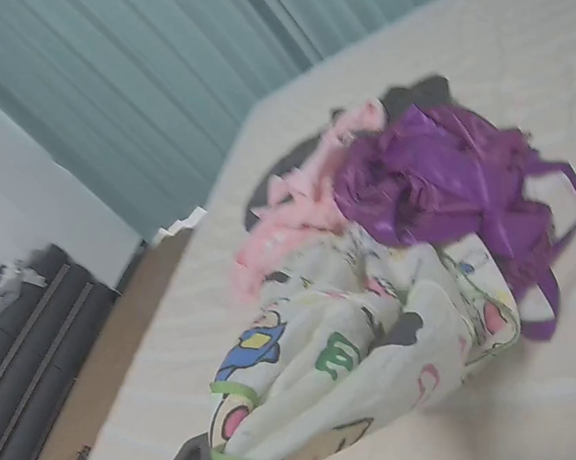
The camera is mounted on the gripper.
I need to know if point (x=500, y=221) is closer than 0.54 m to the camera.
Yes
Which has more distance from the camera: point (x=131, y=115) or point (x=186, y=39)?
Point (x=131, y=115)
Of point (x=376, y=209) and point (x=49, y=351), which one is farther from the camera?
Point (x=49, y=351)
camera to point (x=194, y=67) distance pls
1.53 m
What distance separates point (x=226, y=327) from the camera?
0.54 m
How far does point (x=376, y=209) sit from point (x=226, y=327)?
0.30 m
